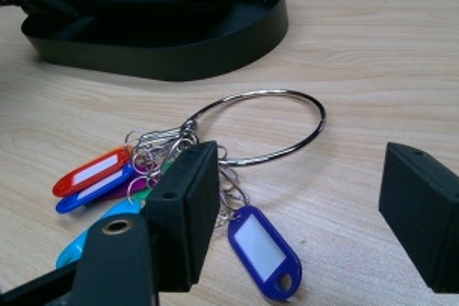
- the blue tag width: 2.1 cm
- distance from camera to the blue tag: 14.0 cm
